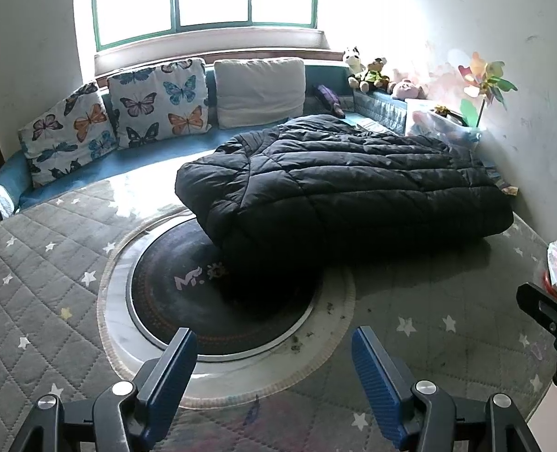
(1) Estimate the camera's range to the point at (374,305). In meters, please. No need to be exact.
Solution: Somewhere near 0.31 m.
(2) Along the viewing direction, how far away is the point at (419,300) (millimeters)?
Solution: It's about 313 mm away.
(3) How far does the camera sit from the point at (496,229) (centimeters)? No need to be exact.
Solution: 35 cm from the camera.
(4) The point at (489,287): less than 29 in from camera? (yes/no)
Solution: Yes.
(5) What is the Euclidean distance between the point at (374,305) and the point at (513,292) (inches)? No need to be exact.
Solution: Approximately 10 in.
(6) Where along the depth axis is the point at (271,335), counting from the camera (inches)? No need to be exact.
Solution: About 11 in.
